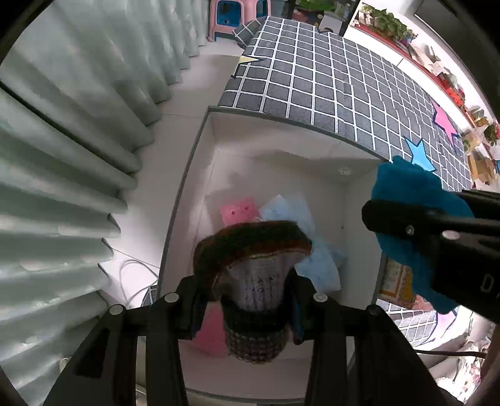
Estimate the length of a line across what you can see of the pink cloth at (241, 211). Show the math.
Physical size ~ 4.3 cm
Edges: (221, 215), (258, 208)
Size in pixels = sqrt((258 - 221)**2 + (215 - 208)**2) = 38 px
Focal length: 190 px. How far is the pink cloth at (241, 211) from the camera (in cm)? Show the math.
Depth = focal length * physical size / size in pixels = 190 * 4.3 / 38 = 21.5 cm
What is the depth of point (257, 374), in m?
0.173
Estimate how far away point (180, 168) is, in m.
0.809
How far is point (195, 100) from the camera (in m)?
0.860
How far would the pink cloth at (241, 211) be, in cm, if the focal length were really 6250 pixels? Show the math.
Depth = focal length * physical size / size in pixels = 6250 * 4.3 / 38 = 707.2 cm
